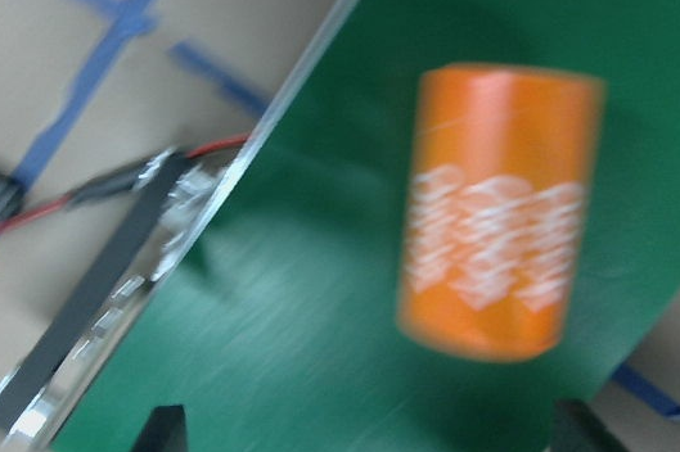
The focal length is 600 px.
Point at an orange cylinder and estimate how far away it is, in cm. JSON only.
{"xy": [507, 135], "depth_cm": 17.6}
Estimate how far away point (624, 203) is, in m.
0.203
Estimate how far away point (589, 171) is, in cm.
20.0
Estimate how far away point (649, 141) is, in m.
0.199
